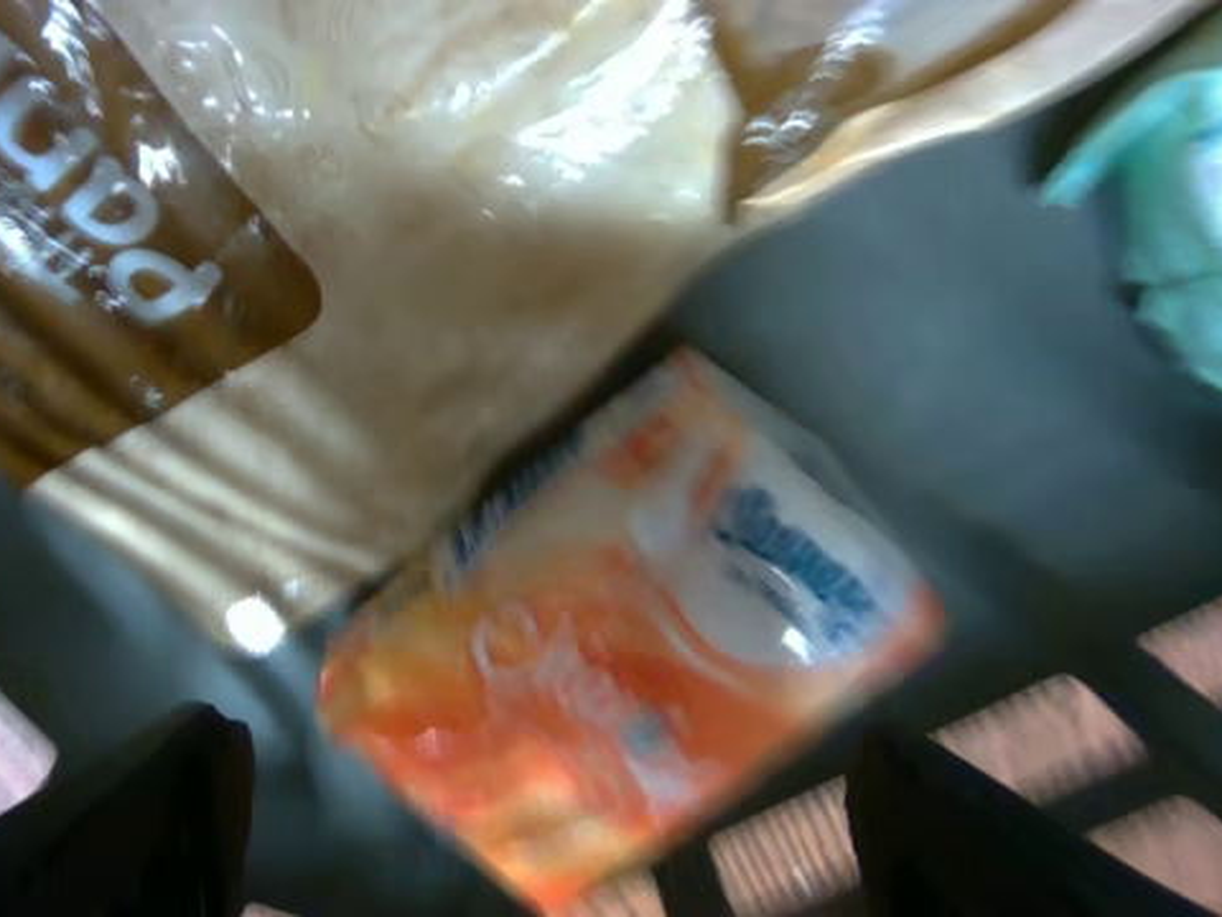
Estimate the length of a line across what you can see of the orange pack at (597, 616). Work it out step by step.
Real size: about 5.2 cm
Opposite edges: (502, 491), (732, 793)
Apparent size = sqrt((732 - 502)^2 + (793 - 491)^2) = 380 px
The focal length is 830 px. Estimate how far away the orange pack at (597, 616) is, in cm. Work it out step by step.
Distance = focal length * real size / apparent size = 830 * 5.2 / 380 = 11.4 cm
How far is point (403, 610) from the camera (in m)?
0.119
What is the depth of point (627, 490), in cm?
10.6
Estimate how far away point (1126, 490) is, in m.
0.129
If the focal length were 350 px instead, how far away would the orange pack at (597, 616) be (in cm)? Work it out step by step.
Distance = focal length * real size / apparent size = 350 * 5.2 / 380 = 4.8 cm
